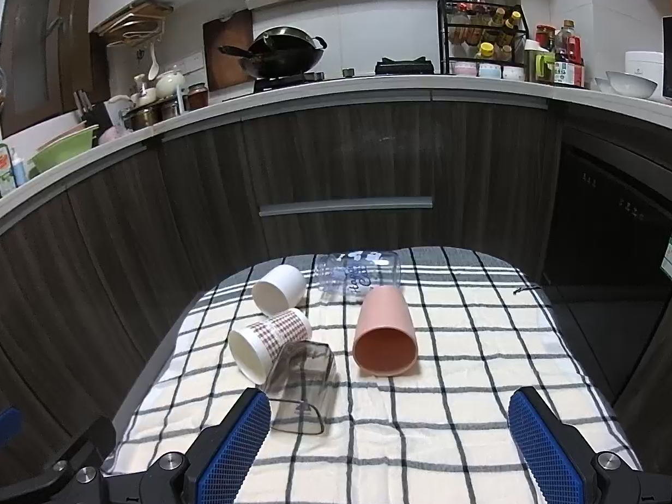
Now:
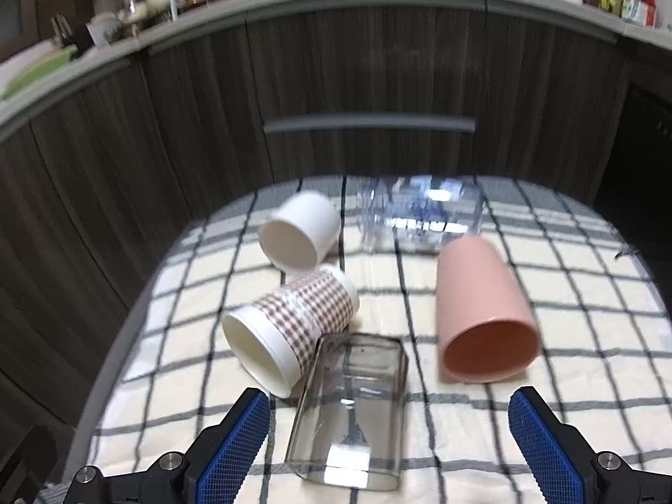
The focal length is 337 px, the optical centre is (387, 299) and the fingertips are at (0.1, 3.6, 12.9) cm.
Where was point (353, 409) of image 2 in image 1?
[304, 391]
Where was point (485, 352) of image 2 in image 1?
[388, 356]
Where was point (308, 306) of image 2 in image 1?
[278, 329]
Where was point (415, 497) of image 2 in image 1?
[336, 437]
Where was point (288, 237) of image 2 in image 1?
[270, 292]
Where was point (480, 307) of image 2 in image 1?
[372, 321]
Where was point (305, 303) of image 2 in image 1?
[277, 326]
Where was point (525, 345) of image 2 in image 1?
[409, 347]
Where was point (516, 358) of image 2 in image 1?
[406, 358]
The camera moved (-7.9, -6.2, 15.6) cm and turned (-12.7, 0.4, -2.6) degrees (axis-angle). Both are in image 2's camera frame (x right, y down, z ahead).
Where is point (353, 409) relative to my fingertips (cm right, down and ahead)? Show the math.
Same point in image 1: (304, 391)
Lens distortion: small
Corrected for the turn = (304, 391) rotated by (12.7, -0.4, 2.6) degrees = (302, 310)
Disparity in y = 310 − 409 = -99 px
Pixels from centre = 310 − 299 = 11 px
Depth = (focal length × move down − pixels from centre × move ahead) ÷ disparity = (337 × (-6.2) − 11 × 15.6) ÷ (-99) = (-2089.4 − 171.6) ÷ (-99) = -2261 ÷ (-99) = 22.8 cm
Right of the camera ≈ -2.4 cm
Down from the camera ≈ 7.8 cm
From the fingertips = (right, down, depth) − fingertips = (-2.4, 7.8, 22.8) − (0.1, 3.6, 12.9) = (-2.5, 4.2, 9.9) cm
Would closing now pinch that exact spot? no
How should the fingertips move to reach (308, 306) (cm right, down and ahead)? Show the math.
Same point in image 1: (278, 329)
Lens distortion: small
Corrected for the turn = (278, 329) rotated by (12.7, -0.4, 2.6) degrees = (275, 249)
Disparity in y = 249 − 306 = -57 px
Pixels from centre = 249 − 299 = -50 px
Depth = (focal length × move down − pixels from centre × move ahead) ÷ disparity = (337 × (-6.2) − (-50) × 15.6) ÷ (-57) = (-2089.4 − (-780)) ÷ (-57) = -1309.4 ÷ (-57) = 23.0 cm
Right of the camera = (x − centre x) × depth ÷ focal length = (308 − 387) × 23.0 ÷ 337 = -5.4 cm
Down from the camera = (y − centre y) × depth ÷ focal length = (306 − 299) × 23.0 ÷ 337 = 0.5 cm
From the fingertips = (right, down, depth) − fingertips = (-5.4, 0.5, 23.0) − (0.1, 3.6, 12.9) = (-5.5, -3.1, 10.1) cm
Would closing now pinch that exact spot? no
